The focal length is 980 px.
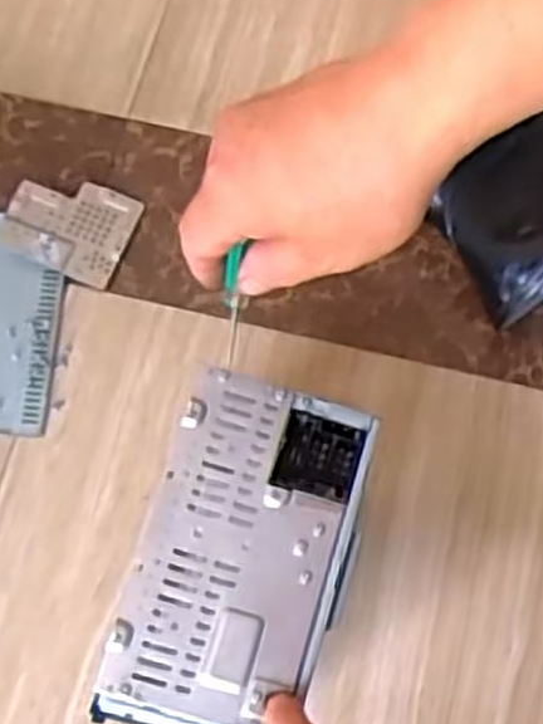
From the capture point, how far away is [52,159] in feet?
2.675

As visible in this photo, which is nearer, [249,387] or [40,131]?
[249,387]

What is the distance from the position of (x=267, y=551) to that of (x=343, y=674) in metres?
0.209

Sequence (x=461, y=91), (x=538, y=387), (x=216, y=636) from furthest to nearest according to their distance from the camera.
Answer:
(x=538, y=387) → (x=216, y=636) → (x=461, y=91)

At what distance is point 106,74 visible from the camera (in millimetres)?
845

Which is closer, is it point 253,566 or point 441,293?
point 253,566

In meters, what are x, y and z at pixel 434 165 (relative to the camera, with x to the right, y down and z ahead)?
(0.058, -0.069, 0.355)

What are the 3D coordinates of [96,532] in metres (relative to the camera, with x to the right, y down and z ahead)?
(-0.125, 0.123, 0.705)

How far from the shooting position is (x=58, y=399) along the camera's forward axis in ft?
2.445

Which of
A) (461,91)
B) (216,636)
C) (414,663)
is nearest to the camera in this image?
(461,91)

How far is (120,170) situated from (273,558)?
0.417 m

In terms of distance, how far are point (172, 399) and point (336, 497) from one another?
0.814 feet

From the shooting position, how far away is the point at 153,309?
29.93 inches

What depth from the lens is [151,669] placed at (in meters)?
0.476

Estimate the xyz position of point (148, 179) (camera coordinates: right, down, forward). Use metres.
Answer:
(-0.095, -0.142, 0.804)

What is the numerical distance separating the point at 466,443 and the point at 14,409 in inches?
13.18

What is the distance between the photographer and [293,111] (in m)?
0.370

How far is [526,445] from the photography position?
2.316ft

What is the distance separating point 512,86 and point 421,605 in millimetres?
433

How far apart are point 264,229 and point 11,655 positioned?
16.99 inches

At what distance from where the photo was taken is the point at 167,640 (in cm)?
48.0

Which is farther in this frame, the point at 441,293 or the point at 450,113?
the point at 441,293

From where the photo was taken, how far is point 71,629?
0.685 metres
